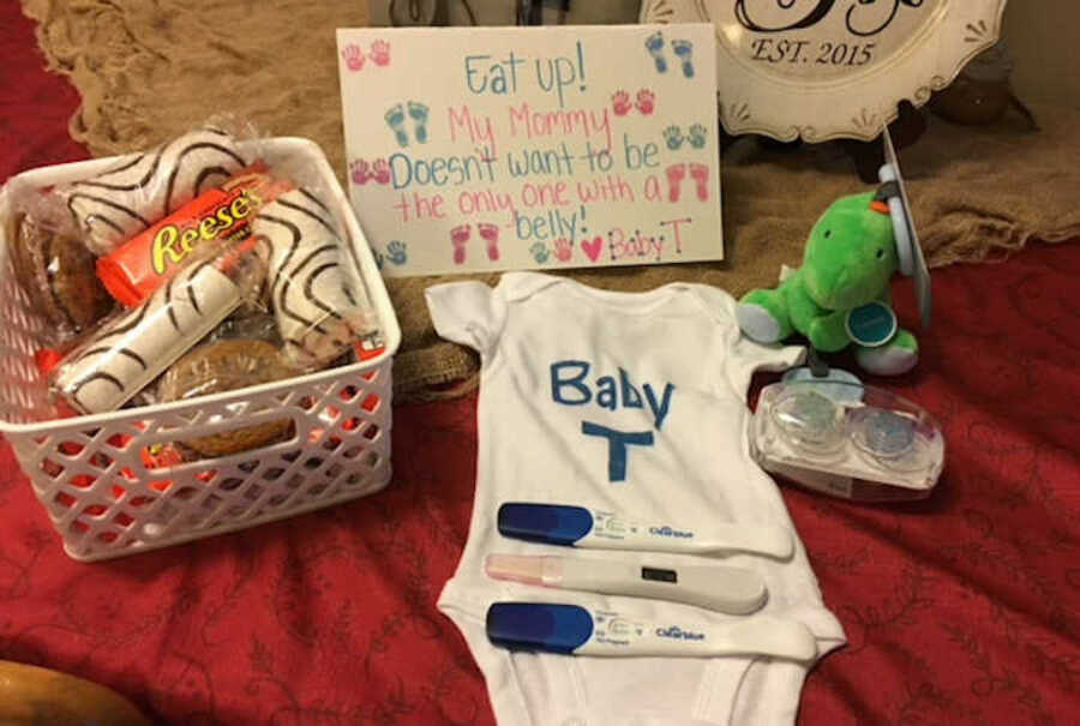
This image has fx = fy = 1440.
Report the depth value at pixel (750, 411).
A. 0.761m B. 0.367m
A
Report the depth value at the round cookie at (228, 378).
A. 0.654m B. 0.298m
A
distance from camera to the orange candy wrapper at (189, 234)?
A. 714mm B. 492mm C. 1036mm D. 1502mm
A
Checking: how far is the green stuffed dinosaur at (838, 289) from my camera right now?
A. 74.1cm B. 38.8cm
A
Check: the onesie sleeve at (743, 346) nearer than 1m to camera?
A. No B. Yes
B
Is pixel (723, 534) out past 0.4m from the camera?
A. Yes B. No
A
